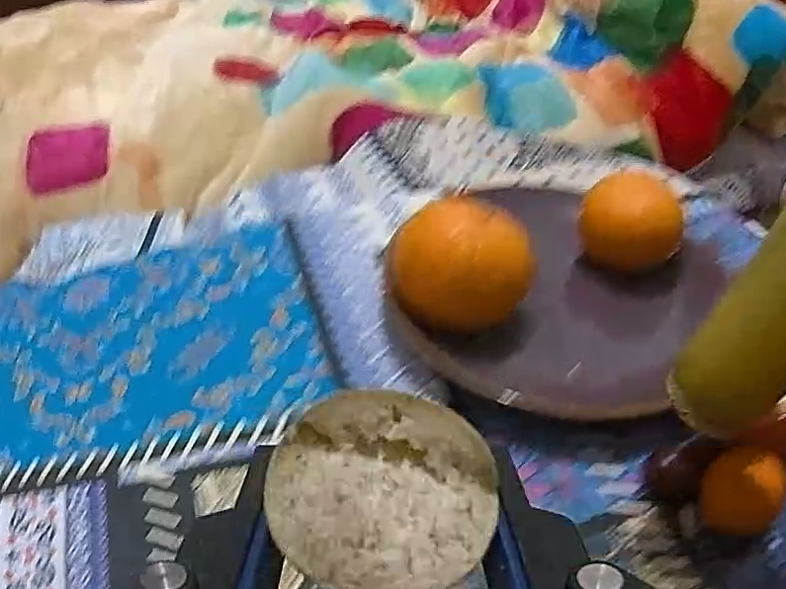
(1) Were the long yellow-green fruit located at (780, 311) and the small orange located at (462, 263) swapped, would the camera then see the long yellow-green fruit located at (780, 311) to the left or right of the small orange located at (462, 263)?
Solution: left
(2) If a depth cutoff kept only the closer of the long yellow-green fruit located at (780, 311) and the small orange located at (462, 263), would the long yellow-green fruit located at (780, 311) be kept?
Solution: yes
(3) Measured horizontally, which is nearer the left border of the photo: the small orange located at (462, 263) or the long yellow-green fruit located at (780, 311)?
Solution: the small orange
